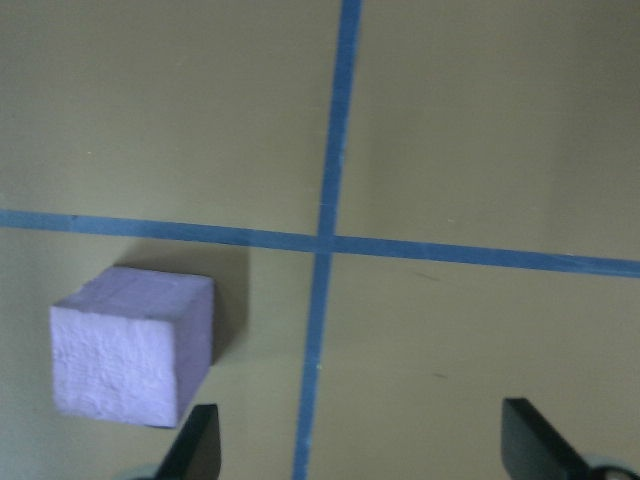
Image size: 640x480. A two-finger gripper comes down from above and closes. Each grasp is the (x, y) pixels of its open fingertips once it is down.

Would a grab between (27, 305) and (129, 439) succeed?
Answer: No

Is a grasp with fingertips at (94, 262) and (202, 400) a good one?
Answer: Yes

